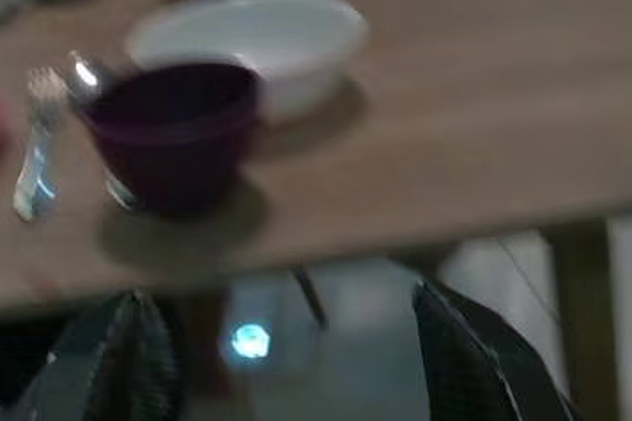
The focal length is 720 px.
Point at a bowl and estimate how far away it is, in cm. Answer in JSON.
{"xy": [167, 108], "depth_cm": 42.3}
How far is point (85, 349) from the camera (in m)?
0.087
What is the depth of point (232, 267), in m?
0.364
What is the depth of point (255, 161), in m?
0.436
